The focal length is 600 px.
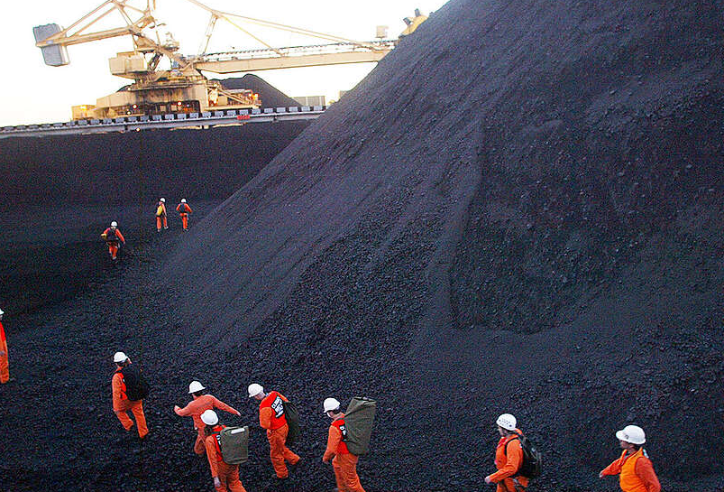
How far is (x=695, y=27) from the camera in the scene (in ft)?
32.4

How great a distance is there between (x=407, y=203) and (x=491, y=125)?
1.98 m

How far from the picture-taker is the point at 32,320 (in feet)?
40.5

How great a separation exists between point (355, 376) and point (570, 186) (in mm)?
4173

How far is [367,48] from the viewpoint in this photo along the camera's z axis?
38.7 m

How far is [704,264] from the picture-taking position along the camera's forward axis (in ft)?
25.0

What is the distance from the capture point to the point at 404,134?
40.1 feet

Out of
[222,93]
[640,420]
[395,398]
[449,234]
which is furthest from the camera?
[222,93]

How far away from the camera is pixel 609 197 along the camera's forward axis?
28.3 feet

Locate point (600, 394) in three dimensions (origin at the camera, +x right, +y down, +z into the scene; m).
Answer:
(2.67, 1.66, 6.81)

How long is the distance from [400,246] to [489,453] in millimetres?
3749

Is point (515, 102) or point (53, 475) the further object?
point (515, 102)

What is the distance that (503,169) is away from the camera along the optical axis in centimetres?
963

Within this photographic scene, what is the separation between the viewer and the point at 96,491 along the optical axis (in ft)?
21.3

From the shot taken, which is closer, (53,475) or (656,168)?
(53,475)

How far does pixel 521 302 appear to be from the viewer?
8114mm

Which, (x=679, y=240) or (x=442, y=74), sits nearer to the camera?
(x=679, y=240)

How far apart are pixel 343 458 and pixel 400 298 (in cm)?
331

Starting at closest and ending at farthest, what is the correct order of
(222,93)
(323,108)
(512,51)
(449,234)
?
(449,234)
(512,51)
(323,108)
(222,93)

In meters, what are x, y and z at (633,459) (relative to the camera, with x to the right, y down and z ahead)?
(2.18, 1.72, 4.87)

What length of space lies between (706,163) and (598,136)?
1.53 m

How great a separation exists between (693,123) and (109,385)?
9.42 meters

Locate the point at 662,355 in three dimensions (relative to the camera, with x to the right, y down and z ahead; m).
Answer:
(3.44, 1.25, 6.97)
